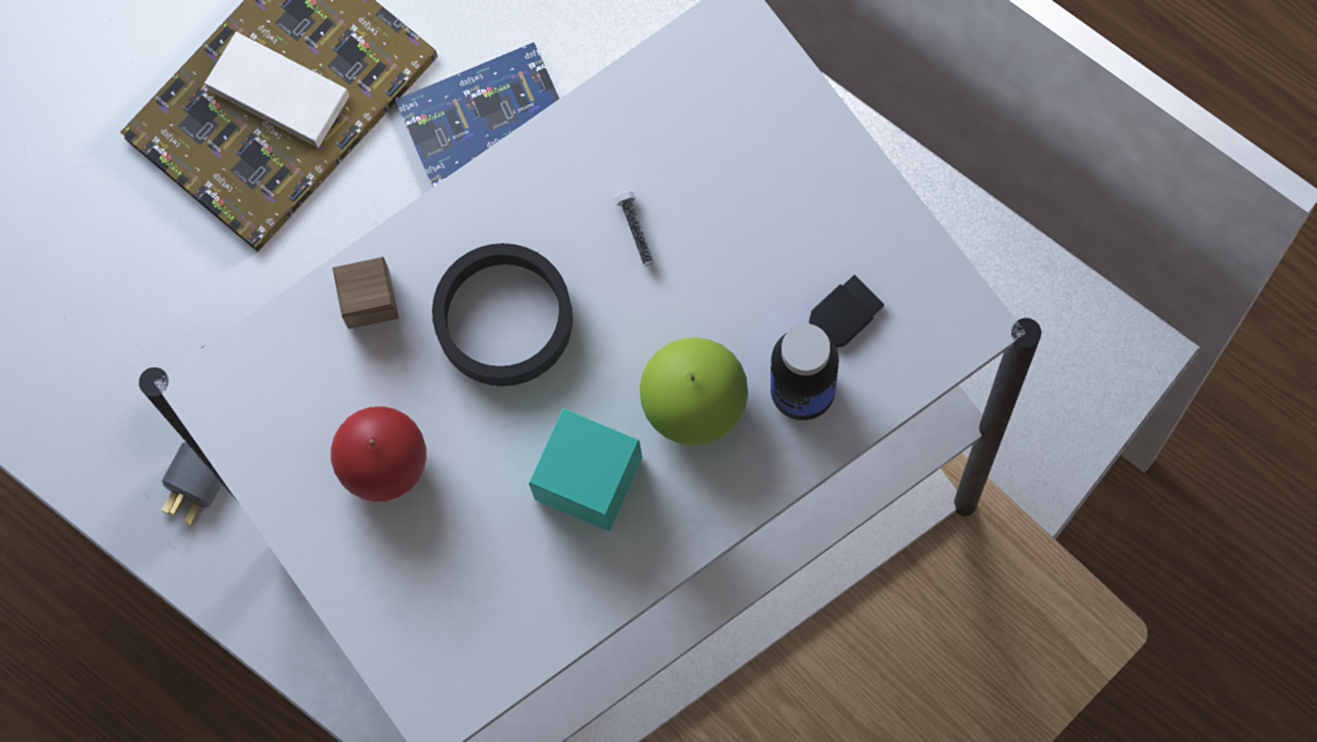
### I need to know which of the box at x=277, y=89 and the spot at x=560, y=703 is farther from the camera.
The box at x=277, y=89

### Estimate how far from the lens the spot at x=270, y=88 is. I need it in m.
~2.56 meters

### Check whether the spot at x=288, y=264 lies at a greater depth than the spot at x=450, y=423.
Yes

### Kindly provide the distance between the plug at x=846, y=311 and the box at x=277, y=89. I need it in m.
~0.81 meters

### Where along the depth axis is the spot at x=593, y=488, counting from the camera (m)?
~1.86 meters

